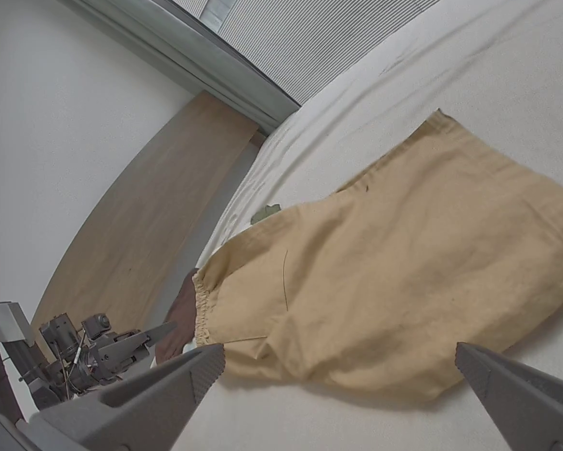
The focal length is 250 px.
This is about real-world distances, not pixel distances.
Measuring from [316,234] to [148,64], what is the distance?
1.55 m

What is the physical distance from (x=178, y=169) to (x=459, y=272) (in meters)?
1.19

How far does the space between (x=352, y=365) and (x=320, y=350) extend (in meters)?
0.03

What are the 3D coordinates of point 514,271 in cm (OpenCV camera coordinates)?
(12.3, 2.7, 9.7)

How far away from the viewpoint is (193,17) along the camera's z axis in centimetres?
108.4

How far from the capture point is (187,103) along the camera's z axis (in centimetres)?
132.7

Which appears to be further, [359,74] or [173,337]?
[359,74]

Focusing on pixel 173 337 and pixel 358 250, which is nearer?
pixel 358 250

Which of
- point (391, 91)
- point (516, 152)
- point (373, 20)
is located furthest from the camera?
point (373, 20)

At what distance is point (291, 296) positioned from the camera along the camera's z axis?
274mm

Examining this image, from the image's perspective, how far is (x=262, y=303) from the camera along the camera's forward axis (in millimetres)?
294

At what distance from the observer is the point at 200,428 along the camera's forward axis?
353 millimetres

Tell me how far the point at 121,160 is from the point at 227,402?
1.11 m

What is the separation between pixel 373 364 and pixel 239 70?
4.405 ft

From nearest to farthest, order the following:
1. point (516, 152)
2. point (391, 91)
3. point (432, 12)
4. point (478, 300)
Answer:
1. point (478, 300)
2. point (516, 152)
3. point (391, 91)
4. point (432, 12)

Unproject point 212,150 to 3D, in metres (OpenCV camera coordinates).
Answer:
(-0.350, -0.370, 1.234)

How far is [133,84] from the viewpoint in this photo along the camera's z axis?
117.4cm

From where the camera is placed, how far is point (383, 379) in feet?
0.46

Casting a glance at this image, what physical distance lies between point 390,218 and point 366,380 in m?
0.14

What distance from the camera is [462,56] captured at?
267 mm

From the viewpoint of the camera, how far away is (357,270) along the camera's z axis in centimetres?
21.3

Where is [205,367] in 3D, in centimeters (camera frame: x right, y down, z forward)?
(-3.0, 5.2, 8.7)

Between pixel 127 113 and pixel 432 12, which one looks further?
pixel 127 113
